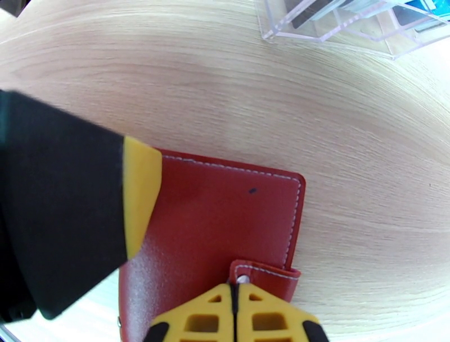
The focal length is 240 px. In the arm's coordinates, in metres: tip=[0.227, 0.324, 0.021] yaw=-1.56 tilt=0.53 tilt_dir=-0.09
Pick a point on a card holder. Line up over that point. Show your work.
Card holder: at (225, 225)
Spot straight below the gripper: (235, 279)
Error right in the image ≈ -0.005 m
Error up in the image ≈ 0.030 m
Image right, in the arm's axes = (cos(yaw), sin(yaw)) = (cos(-1.56), sin(-1.56)) = (0.011, -1.000)
Image up, in the arm's axes = (-sin(yaw), cos(yaw)) = (1.000, 0.011)
Move = error right × image right + error up × image up = -0.005 × (0.011, -1.000) + 0.030 × (1.000, 0.011) = (0.030, 0.005) m
Goal = tip + move = (0.227, 0.324) + (0.030, 0.005) = (0.257, 0.329) m
Length of the move = √(0.030² + 0.005²) = 0.030 m
Lined up before moving (within 0.02 m)? 0.030 ≥ 0.02, so no
